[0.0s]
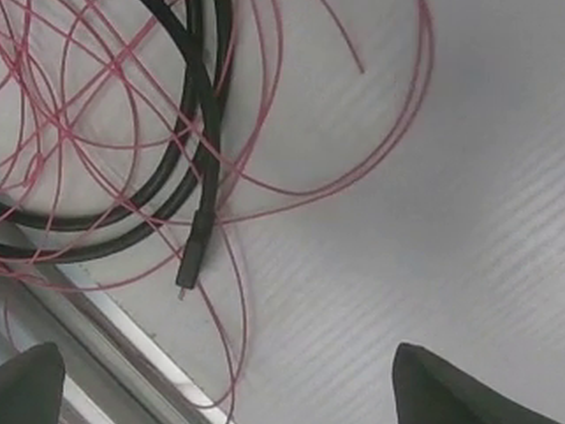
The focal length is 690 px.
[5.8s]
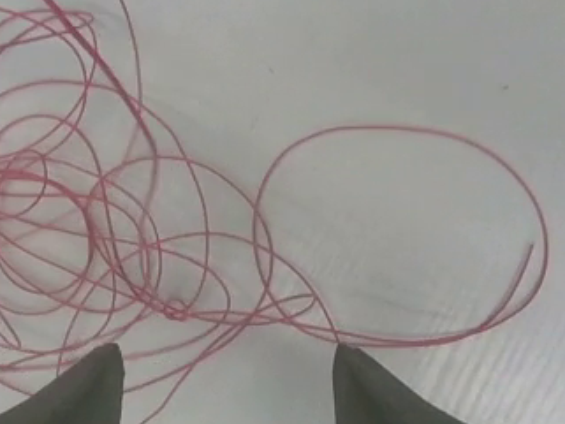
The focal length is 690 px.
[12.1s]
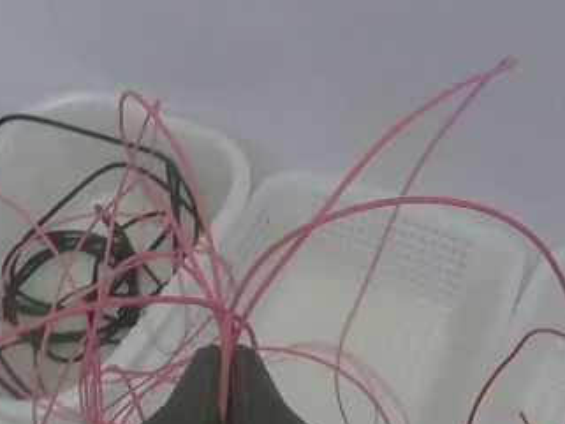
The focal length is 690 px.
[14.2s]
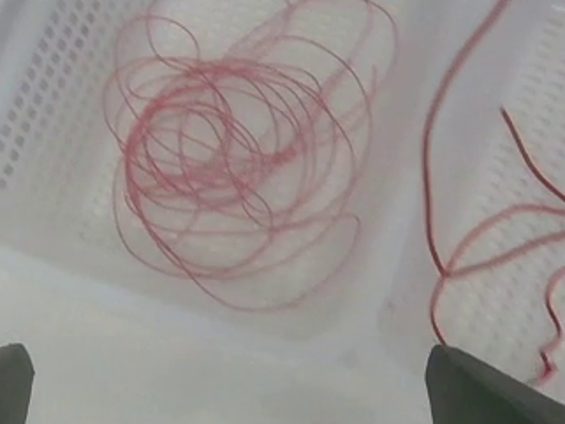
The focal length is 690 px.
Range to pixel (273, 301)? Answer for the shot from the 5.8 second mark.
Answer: 29.9 centimeters
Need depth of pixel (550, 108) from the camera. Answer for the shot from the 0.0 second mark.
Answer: 22.6 centimeters
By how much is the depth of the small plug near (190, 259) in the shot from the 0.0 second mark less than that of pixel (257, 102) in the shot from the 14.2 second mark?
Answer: 27.7 centimeters
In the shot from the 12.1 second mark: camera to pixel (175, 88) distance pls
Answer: 71.5 centimeters
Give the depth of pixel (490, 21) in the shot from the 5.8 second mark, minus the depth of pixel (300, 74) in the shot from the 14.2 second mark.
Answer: -22.6 centimeters
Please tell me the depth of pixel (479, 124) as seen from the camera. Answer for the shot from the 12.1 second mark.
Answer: 59.0 centimeters
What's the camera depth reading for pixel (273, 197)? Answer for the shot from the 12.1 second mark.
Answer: 71.0 centimeters
